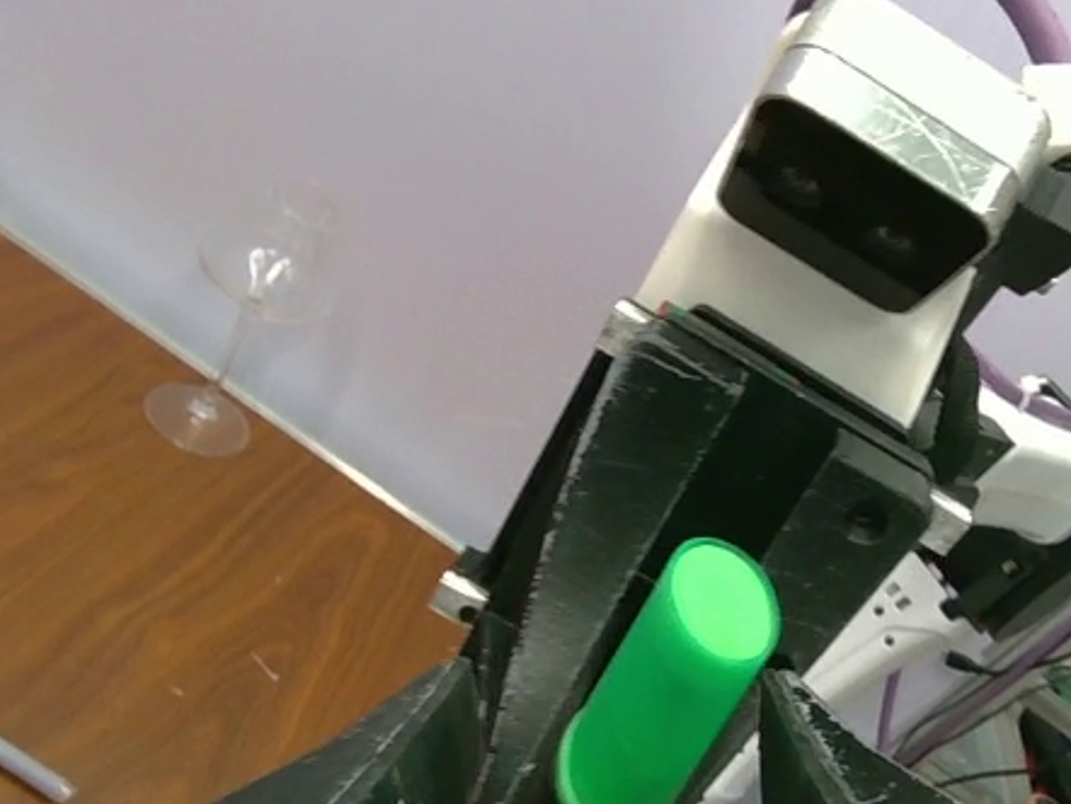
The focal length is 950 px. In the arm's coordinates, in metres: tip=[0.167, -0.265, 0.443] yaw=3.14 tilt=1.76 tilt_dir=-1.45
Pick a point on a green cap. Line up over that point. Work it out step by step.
Green cap: at (701, 640)
Where the gripper would land: (555, 748)
Error right in the image ≈ -0.006 m, after correcting for the viewing angle (in raw pixels, the point is right of the landing spot)
Error up in the image ≈ -0.022 m, after correcting for the viewing angle (in raw pixels, the point is above the landing spot)
Image right, in the arm's axes = (cos(yaw), sin(yaw)) = (cos(3.14), sin(3.14)) = (-1.000, 0.002)
Image up, in the arm's axes = (-sin(yaw), cos(yaw)) = (-0.002, -1.000)
Move = error right · image right + error up · image up = -0.006 · (-1.000, 0.002) + (-0.022) · (-0.002, -1.000) = (0.006, 0.022) m
Target = tip + move = (0.167, -0.265) + (0.006, 0.022) = (0.173, -0.243) m
Distance to move = √(0.006² + 0.022²) = 0.023 m
Lined up to begin with (within 0.02 m)? 0.023 ≥ 0.02, so no
